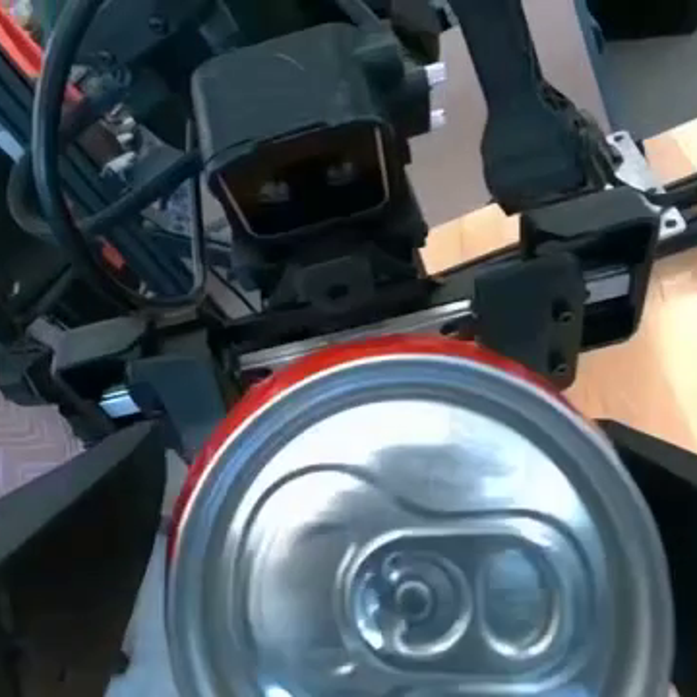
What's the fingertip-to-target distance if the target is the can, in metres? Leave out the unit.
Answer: 0.035
